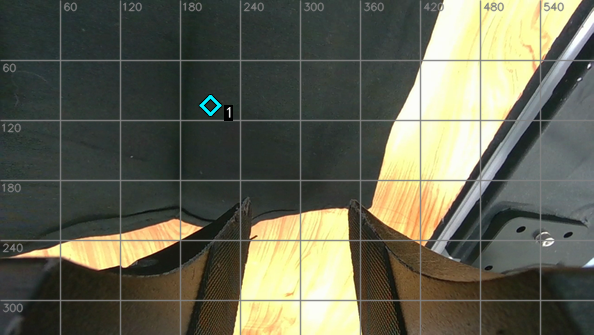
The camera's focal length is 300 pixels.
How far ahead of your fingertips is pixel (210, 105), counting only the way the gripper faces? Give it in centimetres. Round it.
3
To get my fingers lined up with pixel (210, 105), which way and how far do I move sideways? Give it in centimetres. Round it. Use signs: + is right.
-4
